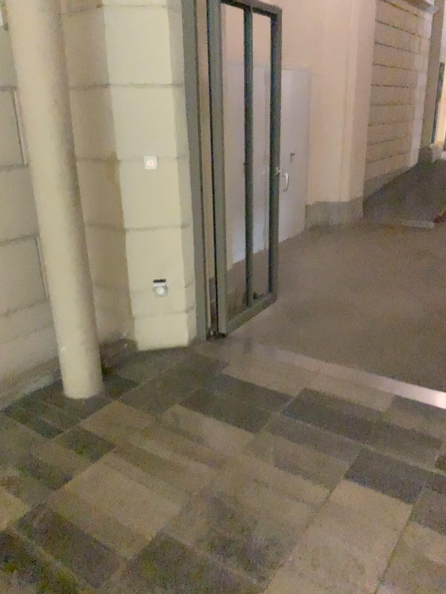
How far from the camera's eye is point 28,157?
2.51 metres

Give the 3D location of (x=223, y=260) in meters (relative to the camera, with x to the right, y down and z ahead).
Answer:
(-0.01, -0.26, 3.66)

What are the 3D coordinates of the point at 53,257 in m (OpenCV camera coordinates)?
(-0.85, -0.19, 2.50)

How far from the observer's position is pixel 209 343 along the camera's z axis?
3402mm

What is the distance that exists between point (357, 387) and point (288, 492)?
3.05 feet

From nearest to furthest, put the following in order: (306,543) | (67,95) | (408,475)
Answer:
(306,543) → (408,475) → (67,95)

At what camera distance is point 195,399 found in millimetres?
2740

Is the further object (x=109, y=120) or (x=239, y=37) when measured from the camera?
(x=239, y=37)

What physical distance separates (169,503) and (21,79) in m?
1.96

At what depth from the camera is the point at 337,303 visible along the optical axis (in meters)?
4.02

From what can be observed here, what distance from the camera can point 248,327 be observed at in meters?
3.65

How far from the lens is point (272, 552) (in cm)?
177

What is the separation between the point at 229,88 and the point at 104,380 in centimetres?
286

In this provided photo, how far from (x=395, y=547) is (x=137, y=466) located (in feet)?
3.61

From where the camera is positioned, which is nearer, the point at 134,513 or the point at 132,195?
the point at 134,513

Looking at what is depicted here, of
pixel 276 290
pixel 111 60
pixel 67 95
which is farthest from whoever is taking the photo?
pixel 276 290

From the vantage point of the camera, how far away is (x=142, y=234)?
119 inches

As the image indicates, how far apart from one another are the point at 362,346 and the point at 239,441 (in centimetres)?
131

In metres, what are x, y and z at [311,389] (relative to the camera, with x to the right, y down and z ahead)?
(0.49, 0.53, 2.80)

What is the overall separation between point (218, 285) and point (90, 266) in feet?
2.99

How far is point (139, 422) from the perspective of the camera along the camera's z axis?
2.54m

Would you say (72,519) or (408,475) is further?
(408,475)

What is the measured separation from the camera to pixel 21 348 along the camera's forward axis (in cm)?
294
